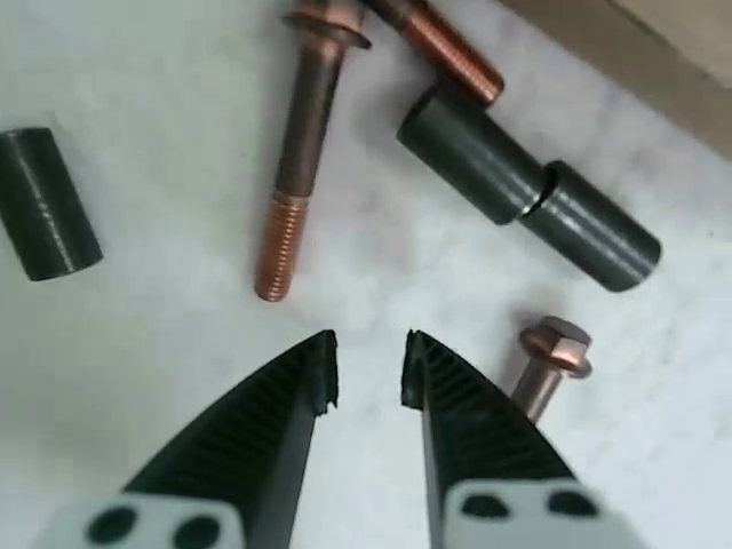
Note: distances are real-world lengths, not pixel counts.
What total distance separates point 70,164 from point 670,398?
0.586 feet

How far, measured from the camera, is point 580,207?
123mm

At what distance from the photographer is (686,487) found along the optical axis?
0.536ft

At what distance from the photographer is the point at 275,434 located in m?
0.095

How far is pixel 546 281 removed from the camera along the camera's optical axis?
0.467 feet

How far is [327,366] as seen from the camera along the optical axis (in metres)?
0.119

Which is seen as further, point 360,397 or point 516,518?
point 360,397

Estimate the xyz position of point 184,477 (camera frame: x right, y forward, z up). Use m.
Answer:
(-0.031, 0.084, -0.033)

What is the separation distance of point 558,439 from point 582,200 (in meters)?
0.077

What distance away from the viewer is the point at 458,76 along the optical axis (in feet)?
0.387

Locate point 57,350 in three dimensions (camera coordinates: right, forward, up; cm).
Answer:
(-9.1, 14.8, -2.2)

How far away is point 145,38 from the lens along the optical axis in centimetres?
12.2

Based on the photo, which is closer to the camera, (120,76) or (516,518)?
(516,518)

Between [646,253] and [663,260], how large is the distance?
17 millimetres

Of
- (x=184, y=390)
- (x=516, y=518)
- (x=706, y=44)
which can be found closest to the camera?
(x=516, y=518)

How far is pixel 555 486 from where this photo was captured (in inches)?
3.17
